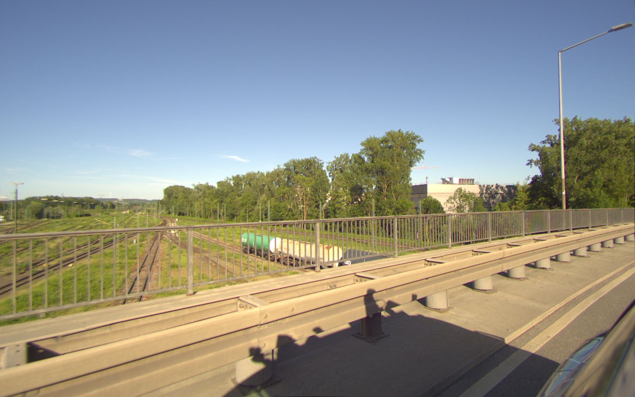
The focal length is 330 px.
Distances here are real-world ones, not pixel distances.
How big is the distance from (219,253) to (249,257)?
42.2 ft

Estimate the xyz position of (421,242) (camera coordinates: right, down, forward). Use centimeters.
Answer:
(282, 119, 857)

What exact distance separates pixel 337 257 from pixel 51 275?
41.6 meters

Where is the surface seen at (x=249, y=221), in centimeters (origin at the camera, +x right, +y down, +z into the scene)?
(-106, 43, 543)

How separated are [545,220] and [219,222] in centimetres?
1391

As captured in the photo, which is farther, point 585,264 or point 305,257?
point 305,257

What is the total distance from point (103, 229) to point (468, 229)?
9.49 m

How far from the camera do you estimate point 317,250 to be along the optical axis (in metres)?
47.9

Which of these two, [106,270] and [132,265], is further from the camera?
[132,265]

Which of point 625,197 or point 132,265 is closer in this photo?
point 132,265

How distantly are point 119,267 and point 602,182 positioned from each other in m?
92.3

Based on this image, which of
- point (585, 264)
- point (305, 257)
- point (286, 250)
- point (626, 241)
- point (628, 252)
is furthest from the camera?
point (286, 250)

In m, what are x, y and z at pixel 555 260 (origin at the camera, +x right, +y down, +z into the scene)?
(5.40, 1.41, 7.31)

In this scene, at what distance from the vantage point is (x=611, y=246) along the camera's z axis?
948cm

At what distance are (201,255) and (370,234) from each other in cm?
6505

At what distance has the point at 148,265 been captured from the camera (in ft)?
188

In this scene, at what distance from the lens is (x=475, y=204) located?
7998 cm

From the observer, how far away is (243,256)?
64.2 meters

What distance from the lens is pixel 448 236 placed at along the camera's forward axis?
932cm

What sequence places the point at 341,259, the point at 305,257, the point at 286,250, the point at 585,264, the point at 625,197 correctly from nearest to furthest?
the point at 585,264, the point at 341,259, the point at 305,257, the point at 286,250, the point at 625,197

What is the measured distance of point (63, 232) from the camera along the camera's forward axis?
3.85 metres

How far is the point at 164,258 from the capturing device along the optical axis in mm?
63722

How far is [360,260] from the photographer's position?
4042 cm
